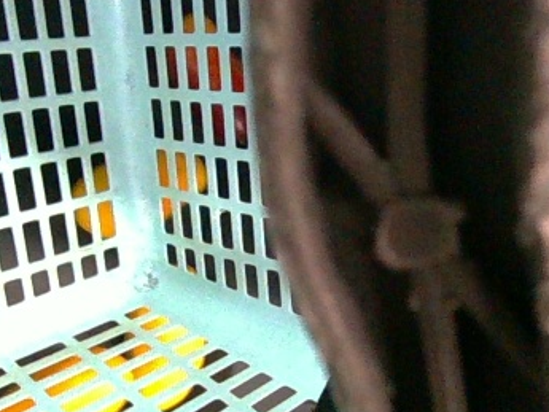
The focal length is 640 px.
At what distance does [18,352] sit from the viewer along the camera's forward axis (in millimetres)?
321

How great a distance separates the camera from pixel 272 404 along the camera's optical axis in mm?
287

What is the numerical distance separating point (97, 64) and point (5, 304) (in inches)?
4.91

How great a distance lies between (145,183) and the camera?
0.35 metres

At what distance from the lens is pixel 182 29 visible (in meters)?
0.30

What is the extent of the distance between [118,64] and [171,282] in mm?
119

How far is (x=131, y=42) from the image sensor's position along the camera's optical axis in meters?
0.33

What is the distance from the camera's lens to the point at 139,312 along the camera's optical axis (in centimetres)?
35.4

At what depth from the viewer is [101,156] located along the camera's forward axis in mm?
339

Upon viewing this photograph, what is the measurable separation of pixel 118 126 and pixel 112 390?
13.2 centimetres

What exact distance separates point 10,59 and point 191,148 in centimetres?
9.0

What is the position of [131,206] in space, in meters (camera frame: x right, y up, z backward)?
(-0.076, 0.000, -0.352)

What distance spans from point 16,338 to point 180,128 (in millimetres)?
130

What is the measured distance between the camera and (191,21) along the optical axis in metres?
0.30

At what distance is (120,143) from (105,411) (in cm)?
13.5

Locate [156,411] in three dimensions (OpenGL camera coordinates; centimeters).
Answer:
(-5.0, -8.9, -28.1)

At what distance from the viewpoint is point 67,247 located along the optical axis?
33.3cm

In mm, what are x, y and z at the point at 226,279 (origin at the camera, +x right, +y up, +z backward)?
(-24, -38, -331)
